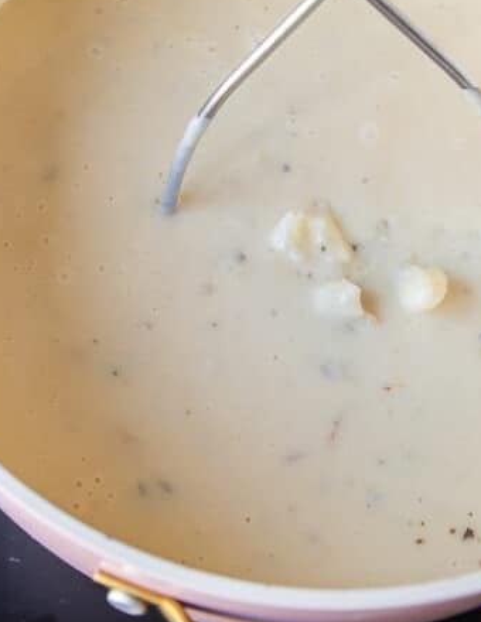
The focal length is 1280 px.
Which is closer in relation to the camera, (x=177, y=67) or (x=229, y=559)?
(x=229, y=559)

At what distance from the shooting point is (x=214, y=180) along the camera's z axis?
665 mm

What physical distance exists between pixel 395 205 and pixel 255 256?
8 cm

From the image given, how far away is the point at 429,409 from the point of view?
2.02ft

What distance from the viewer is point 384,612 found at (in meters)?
0.47

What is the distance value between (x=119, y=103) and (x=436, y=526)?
281mm

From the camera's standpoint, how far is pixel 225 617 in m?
0.52

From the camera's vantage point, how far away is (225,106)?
686 millimetres

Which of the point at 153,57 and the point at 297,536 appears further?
the point at 153,57

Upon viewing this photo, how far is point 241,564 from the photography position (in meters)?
0.59

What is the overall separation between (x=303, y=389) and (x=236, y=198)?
110mm

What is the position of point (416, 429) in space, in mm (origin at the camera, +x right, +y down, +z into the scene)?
(84, 57, 611)

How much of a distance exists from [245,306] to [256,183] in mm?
71

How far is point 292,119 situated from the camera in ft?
2.24

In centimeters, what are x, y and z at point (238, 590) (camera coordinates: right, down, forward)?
(0, 10, 46)

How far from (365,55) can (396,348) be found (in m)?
0.18

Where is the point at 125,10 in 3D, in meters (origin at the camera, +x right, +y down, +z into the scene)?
(-0.06, -0.17, 0.72)

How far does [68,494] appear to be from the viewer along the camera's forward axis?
603mm

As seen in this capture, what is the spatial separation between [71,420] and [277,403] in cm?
10

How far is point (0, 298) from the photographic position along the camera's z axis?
645mm
